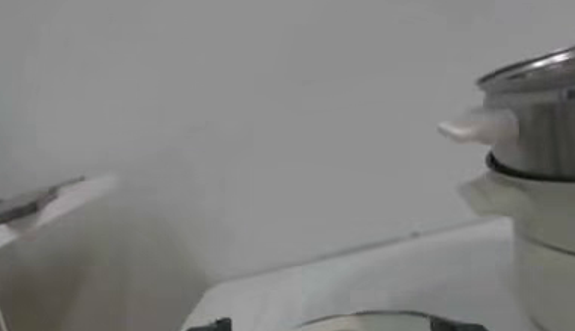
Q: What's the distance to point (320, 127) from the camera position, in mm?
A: 737 mm
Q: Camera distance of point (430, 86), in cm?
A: 70.4 cm
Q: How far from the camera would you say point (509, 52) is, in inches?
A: 26.7 in
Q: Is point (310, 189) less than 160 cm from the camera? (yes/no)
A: yes
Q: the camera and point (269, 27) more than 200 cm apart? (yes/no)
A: no
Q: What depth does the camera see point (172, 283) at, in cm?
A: 81.4 cm
